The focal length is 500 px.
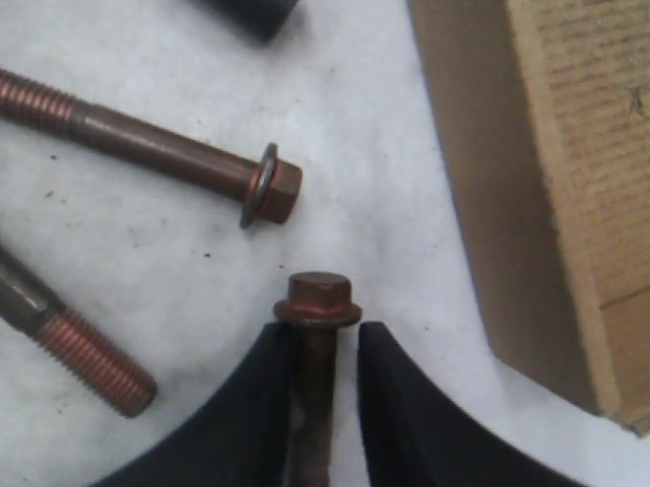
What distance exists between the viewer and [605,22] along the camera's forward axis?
0.483 feet

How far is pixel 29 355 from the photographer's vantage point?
0.353ft

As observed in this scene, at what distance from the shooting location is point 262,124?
121 millimetres

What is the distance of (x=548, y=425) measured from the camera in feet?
0.495

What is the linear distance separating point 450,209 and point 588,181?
0.045 meters

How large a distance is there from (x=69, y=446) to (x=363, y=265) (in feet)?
0.259

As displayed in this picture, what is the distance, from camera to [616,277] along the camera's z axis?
14.9 centimetres

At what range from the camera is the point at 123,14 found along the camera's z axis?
111 mm

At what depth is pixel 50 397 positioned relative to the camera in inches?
4.30

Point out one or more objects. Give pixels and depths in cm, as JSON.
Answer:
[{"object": "open brown cardboard box", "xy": [488, 203], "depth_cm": 12.1}]

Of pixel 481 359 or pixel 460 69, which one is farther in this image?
pixel 481 359

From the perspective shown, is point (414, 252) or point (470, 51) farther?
point (414, 252)

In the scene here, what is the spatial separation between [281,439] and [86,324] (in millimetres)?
48

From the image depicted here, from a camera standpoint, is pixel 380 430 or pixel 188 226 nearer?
pixel 380 430

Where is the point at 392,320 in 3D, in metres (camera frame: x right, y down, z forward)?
(0.018, 0.027, 0.134)

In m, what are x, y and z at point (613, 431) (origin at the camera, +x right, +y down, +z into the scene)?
(0.091, 0.067, 0.159)

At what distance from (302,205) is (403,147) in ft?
0.104

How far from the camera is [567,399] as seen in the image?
0.364ft
